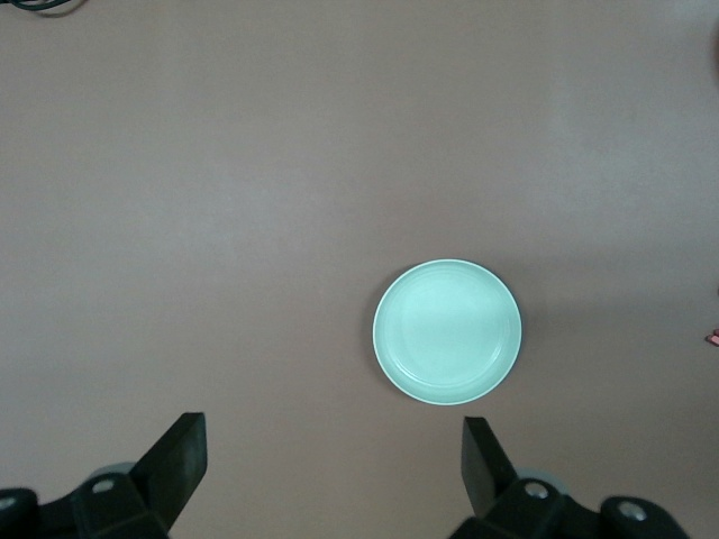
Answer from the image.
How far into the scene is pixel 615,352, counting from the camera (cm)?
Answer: approx. 60.6 centimetres
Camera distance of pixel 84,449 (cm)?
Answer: approx. 63.5 centimetres
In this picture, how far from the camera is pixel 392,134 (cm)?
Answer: approx. 58.7 centimetres
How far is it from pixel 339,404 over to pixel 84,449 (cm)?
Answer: approx. 38.3 centimetres
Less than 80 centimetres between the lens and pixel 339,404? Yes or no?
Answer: yes
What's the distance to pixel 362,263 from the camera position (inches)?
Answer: approx. 23.7 inches
